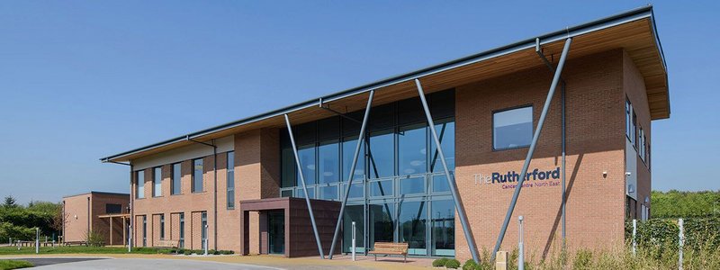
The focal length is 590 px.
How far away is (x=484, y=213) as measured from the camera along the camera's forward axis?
18.3m

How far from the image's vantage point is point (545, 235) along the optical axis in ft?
54.7

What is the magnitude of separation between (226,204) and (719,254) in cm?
2113

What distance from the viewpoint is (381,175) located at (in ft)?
73.4

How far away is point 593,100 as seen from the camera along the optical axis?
16.2m

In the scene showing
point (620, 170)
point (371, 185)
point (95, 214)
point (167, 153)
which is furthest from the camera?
point (95, 214)

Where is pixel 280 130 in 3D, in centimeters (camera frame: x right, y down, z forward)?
(-365, -19, 2683)

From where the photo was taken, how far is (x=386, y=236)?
2184 cm

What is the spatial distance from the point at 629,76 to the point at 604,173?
2989 millimetres

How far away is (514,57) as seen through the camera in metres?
16.2

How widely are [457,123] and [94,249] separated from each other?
812 inches

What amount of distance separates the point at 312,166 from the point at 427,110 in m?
8.85

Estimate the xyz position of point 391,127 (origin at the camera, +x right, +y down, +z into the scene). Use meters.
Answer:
(1.18, -0.29, 22.19)

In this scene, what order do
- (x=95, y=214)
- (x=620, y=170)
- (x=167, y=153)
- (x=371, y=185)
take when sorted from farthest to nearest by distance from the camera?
(x=95, y=214) > (x=167, y=153) > (x=371, y=185) > (x=620, y=170)

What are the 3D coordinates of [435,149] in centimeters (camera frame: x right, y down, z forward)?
(263, 52, 2048)

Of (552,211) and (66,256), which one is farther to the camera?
(66,256)

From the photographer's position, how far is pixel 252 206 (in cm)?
2402

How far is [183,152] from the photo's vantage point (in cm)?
3139

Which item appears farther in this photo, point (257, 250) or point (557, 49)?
point (257, 250)

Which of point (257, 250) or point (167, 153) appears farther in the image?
point (167, 153)

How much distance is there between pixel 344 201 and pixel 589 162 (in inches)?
334

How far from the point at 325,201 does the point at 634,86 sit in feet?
39.0

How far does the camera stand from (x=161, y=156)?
109 ft
